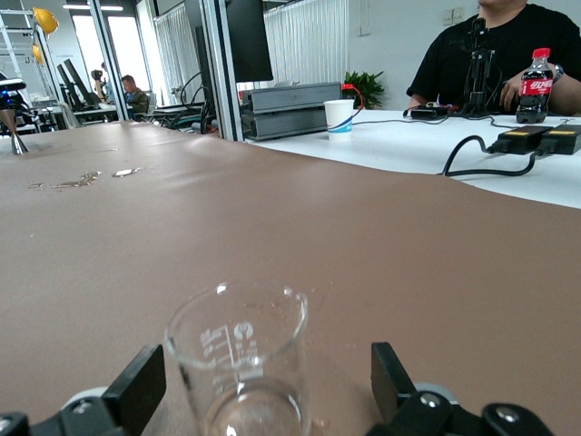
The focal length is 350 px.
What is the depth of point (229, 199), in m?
0.437
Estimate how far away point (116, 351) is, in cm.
19.8
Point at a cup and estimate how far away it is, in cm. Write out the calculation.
Pixel: (234, 340)
Endpoints: (177, 361), (305, 358)
Span in pixels = √((305 - 177)² + (361 - 358)²) = 128 px
True span ≈ 6.7 cm
Depth = focal length · true span / span in pixels = 350 · 6.7 / 128 = 18.3 cm
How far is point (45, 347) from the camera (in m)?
0.205
